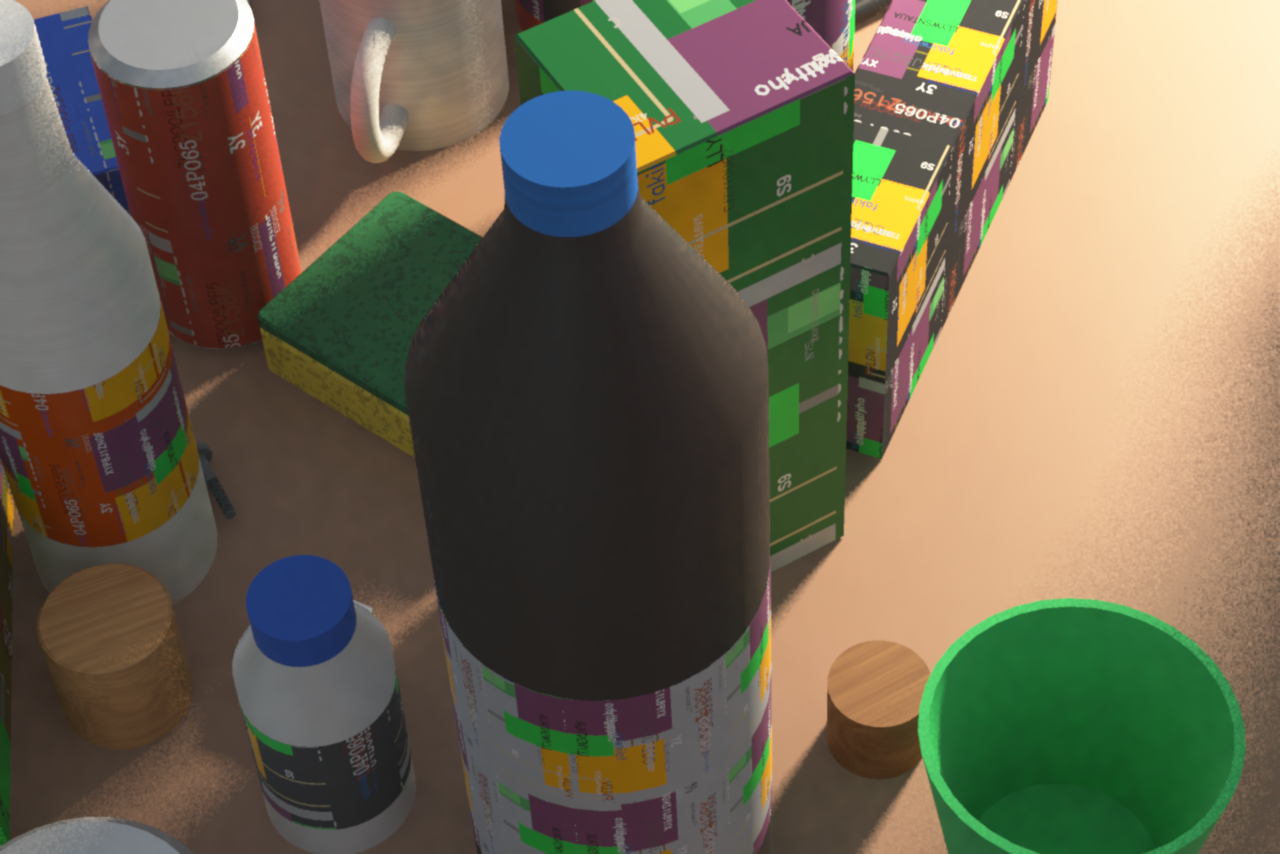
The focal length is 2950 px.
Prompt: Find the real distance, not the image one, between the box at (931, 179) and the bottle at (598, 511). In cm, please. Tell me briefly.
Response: Somewhere around 29 cm.

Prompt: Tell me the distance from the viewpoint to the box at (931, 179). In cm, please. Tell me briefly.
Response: Close to 94 cm.

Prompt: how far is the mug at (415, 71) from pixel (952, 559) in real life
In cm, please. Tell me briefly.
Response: Roughly 27 cm in a straight line.

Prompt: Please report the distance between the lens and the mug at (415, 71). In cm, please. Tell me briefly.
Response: It's roughly 106 cm from the lens.

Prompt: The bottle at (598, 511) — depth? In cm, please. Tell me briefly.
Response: 68 cm or so.

